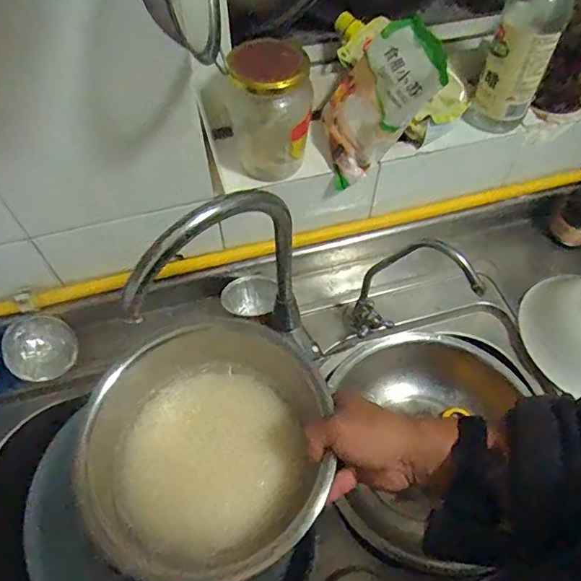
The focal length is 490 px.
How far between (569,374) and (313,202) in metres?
0.39

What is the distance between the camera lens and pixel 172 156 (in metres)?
0.51

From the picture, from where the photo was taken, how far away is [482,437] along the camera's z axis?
14.86 inches

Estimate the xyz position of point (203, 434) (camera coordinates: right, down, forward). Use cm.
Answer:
(-8.9, 14.8, 50.6)

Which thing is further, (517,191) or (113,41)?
(517,191)

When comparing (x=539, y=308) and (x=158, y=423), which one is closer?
(x=158, y=423)

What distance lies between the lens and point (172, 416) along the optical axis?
0.51m

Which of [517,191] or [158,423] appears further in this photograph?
[517,191]

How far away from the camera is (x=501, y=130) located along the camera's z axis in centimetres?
61.9

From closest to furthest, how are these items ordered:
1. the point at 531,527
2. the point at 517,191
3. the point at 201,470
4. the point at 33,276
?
1. the point at 531,527
2. the point at 201,470
3. the point at 33,276
4. the point at 517,191

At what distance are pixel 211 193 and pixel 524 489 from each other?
0.41m

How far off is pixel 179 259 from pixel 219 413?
209 mm

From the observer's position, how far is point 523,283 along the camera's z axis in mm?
739

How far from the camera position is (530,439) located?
359 mm

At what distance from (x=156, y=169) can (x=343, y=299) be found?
297mm

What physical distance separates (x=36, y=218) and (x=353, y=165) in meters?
0.35

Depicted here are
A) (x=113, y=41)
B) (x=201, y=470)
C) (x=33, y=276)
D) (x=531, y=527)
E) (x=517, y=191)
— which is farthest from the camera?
(x=517, y=191)

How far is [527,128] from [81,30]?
1.703ft

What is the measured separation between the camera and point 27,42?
0.38 metres

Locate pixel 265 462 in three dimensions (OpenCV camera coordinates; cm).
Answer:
(-2.5, 17.1, 49.2)

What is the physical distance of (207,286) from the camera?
65.1 centimetres

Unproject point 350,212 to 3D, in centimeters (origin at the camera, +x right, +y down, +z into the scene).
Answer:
(8.2, -10.7, 67.6)

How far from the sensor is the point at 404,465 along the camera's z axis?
405 mm
